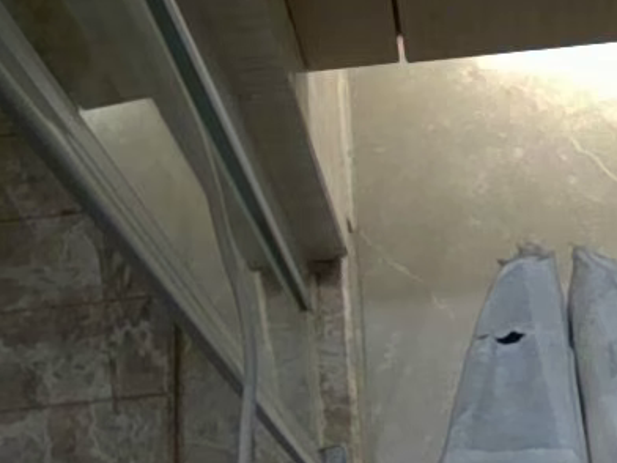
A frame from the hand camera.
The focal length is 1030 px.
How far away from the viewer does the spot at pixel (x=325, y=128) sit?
About 70.4 centimeters from the camera.

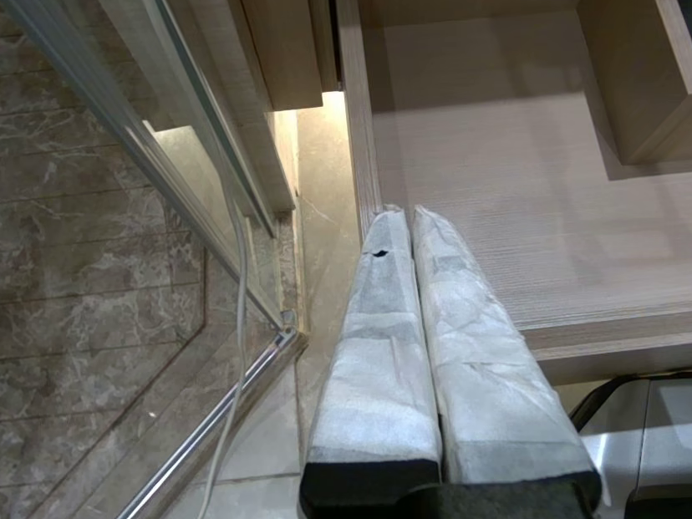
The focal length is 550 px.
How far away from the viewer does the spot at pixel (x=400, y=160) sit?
About 53.2 centimeters from the camera.

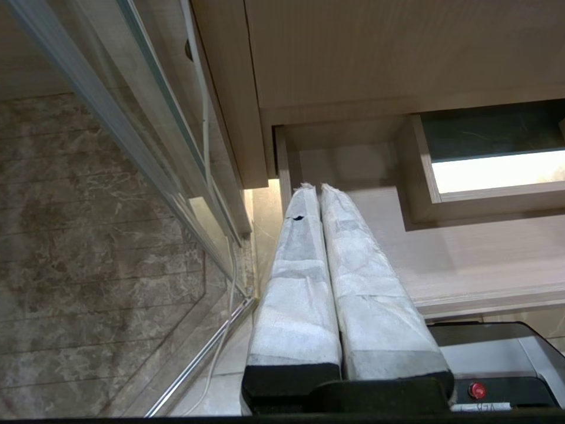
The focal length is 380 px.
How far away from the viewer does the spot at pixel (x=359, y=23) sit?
About 46.4 centimeters from the camera.

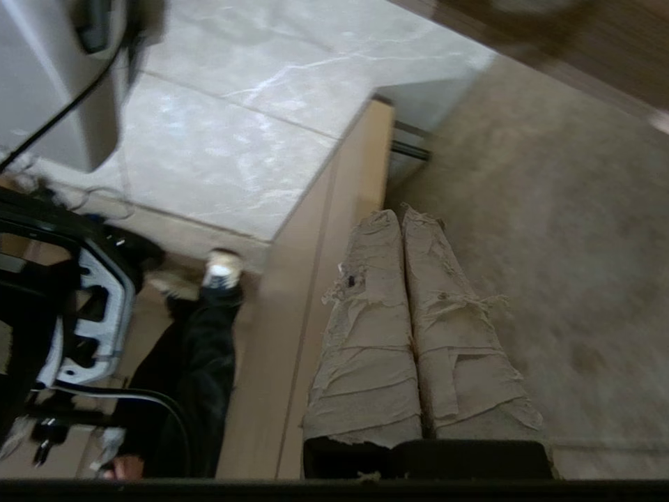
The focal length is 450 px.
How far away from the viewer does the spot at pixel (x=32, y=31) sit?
About 42.3 centimeters from the camera.

